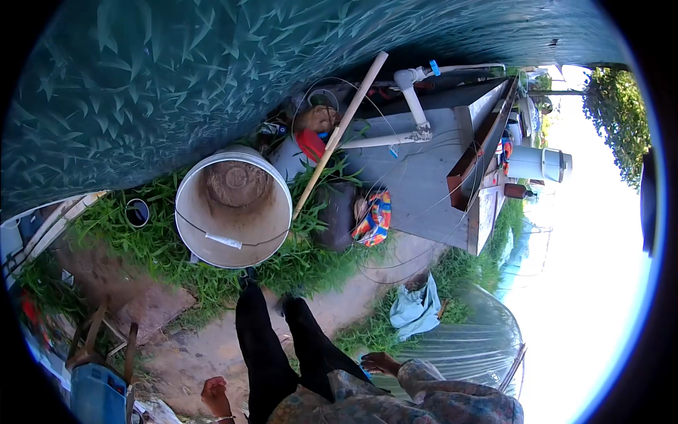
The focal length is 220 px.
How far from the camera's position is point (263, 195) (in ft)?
2.711

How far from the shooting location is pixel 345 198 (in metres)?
0.908

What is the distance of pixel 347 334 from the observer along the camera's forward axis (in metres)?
1.303

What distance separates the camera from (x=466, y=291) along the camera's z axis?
1.706 meters

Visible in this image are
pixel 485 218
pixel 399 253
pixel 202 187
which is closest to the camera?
pixel 485 218

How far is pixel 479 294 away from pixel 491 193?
1551 millimetres

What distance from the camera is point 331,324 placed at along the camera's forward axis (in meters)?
1.315

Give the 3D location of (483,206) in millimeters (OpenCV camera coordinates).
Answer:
(516, 15, 578)

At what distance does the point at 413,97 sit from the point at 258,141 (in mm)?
646

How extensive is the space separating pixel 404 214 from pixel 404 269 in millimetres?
939

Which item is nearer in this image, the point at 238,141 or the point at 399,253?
the point at 238,141

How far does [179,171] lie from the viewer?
0.589m

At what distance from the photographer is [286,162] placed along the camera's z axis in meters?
0.773

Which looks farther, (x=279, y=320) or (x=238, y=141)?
(x=279, y=320)

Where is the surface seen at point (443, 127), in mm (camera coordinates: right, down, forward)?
(328, -209, 521)

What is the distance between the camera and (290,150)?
0.779 metres

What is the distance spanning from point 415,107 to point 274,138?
55.9cm

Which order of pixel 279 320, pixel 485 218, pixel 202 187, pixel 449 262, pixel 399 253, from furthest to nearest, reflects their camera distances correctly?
pixel 449 262
pixel 399 253
pixel 279 320
pixel 202 187
pixel 485 218

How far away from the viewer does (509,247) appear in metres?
2.363

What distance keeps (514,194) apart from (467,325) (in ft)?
4.334

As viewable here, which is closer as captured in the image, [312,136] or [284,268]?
[312,136]

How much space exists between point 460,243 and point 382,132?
0.502 metres

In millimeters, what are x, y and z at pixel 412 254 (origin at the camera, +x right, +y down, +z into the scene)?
(688, 426, 1609)
